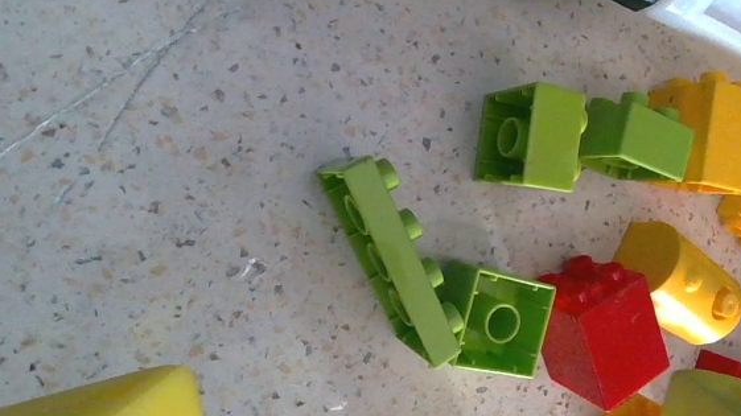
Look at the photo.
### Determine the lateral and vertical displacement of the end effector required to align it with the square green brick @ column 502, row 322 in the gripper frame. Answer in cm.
You'd move 2.4 centimeters to the right and 3.9 centimeters down.

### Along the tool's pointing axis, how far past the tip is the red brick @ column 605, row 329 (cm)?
6.7 centimeters along the approach axis.

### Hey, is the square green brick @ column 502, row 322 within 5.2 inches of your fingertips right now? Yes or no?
yes

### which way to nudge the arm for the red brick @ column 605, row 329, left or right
Easy: right.

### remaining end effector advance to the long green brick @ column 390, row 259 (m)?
0.050 meters from the fingertips.

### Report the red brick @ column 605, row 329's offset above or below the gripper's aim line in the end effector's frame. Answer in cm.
The up/down offset of the red brick @ column 605, row 329 from the tool axis, in the tool frame, is 4.2 centimeters down.

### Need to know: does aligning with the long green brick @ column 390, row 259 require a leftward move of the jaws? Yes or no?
yes

